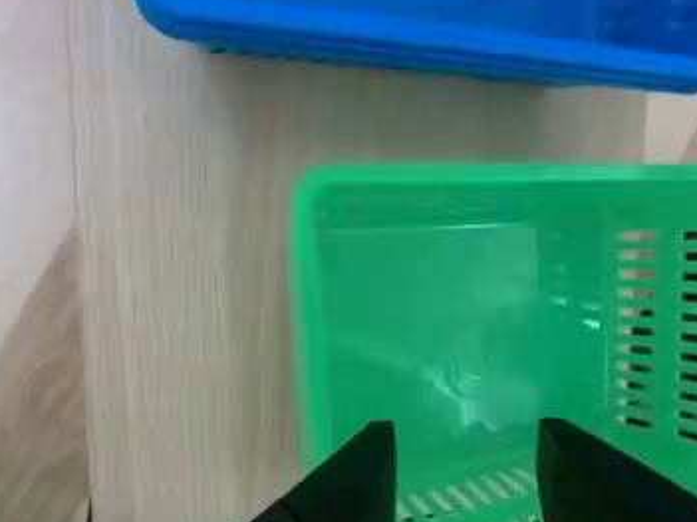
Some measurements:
- left shift needed to align gripper with the green basket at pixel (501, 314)? Write 1 for yes and 0 for no.
- 0
- how much further forward from the jaw tips to the green basket
Give it in m. A rough figure will do.
- ~0.13 meters
- Is the target, the light-wood shelf plank, left or right of where the fingers are?
- left
- How far does the arm still need to advance before the fingertips are even with the light-wood shelf plank? Give it in m. A rough figure will do.
- ~0.09 meters
